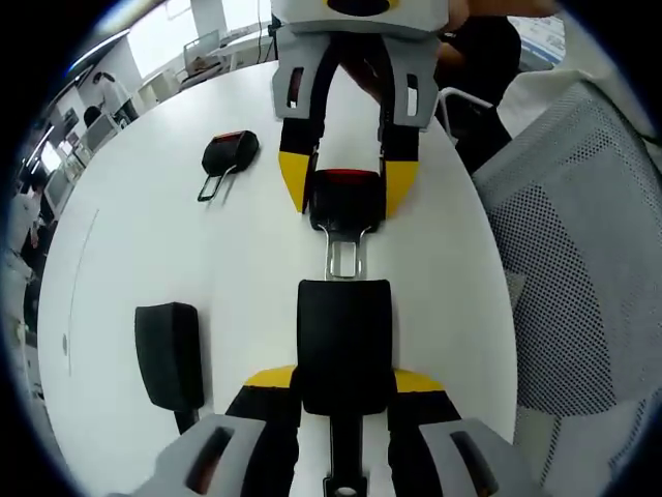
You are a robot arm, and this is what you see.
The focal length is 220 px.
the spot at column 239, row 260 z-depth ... 0.148 meters
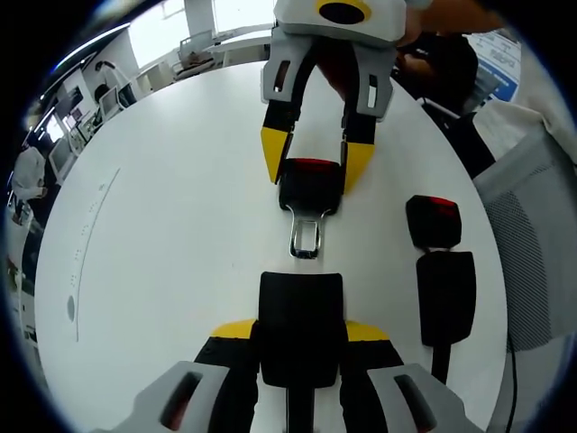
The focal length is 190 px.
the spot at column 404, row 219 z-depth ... 0.156 meters
